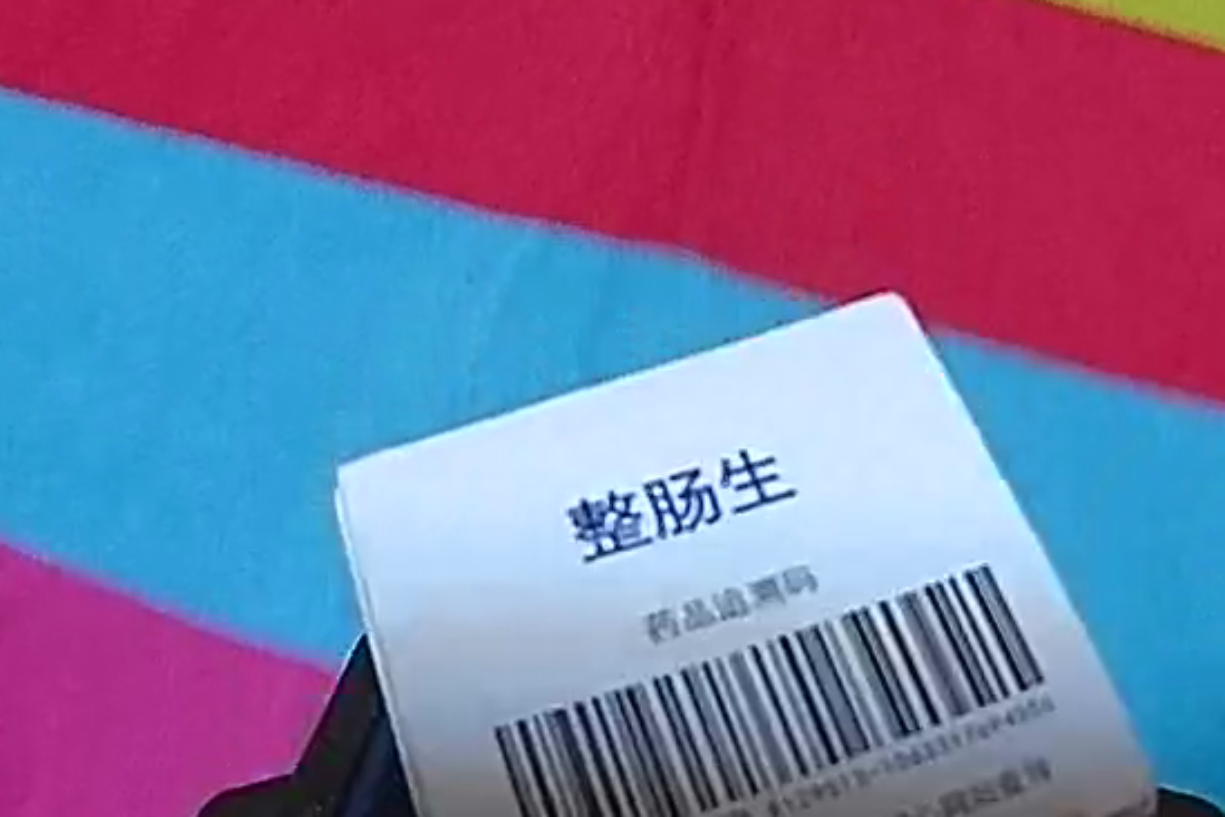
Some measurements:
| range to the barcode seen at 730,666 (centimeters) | 8.6 |
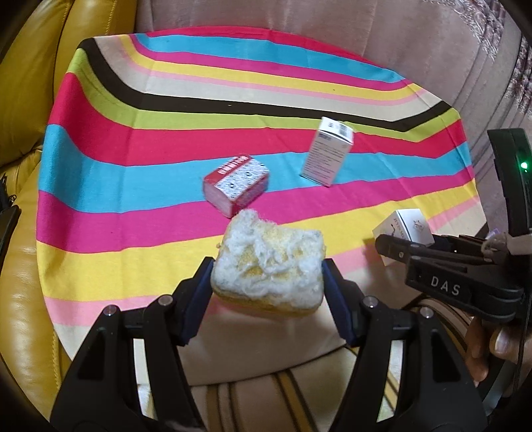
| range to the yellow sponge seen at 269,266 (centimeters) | 10.3 |
